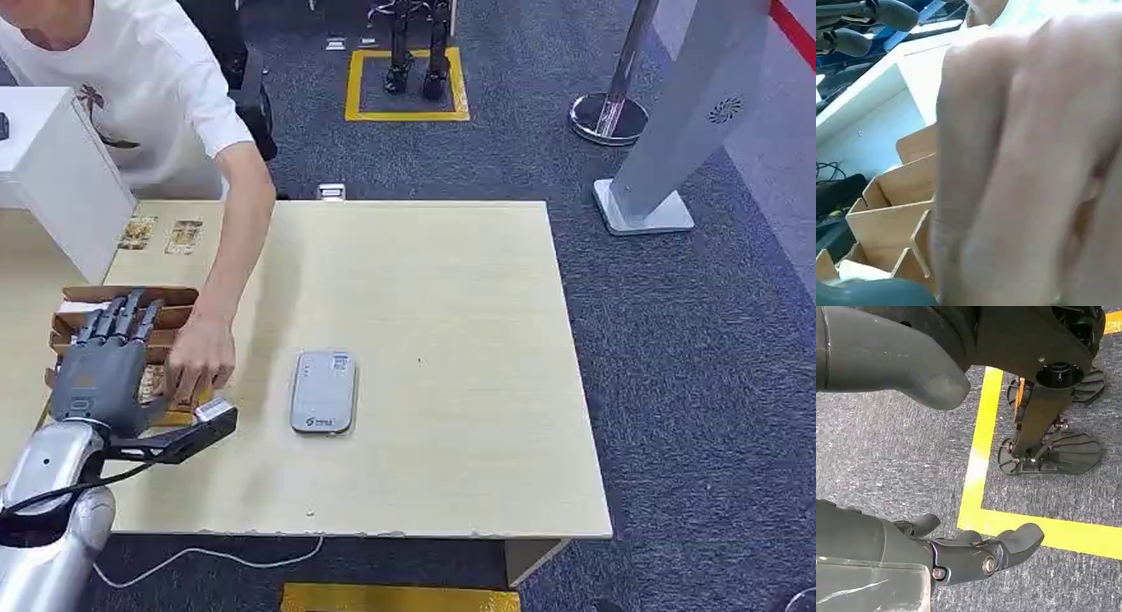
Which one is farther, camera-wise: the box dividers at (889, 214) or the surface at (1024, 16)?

the surface at (1024, 16)

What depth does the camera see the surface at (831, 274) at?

23.7cm

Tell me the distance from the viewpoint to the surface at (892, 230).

23.0cm

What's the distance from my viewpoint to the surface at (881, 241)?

24.2cm

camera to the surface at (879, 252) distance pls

24.8cm

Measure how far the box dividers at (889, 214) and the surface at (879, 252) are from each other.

4.1cm

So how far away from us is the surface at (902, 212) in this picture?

21.6cm

